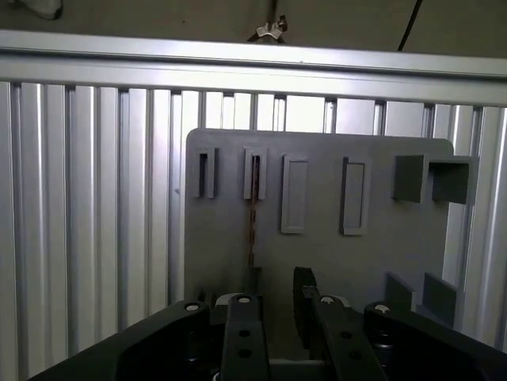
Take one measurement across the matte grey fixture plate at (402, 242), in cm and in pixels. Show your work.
Physical span ≈ 20.4 cm
Edge pixels: (185, 241), (442, 250)
Span in the image = √((442 − 185)² + (250 − 241)²) = 257 px
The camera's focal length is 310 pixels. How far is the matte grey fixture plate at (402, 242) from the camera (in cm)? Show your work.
Distance = focal length × physical span / span in the image = 310 × 20.4 / 257 = 24.6 cm
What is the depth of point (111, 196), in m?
0.242
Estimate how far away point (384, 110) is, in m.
0.245
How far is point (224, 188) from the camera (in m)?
0.235
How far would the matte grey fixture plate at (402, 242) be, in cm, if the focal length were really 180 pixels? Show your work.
Distance = focal length × physical span / span in the image = 180 × 20.4 / 257 = 14.3 cm
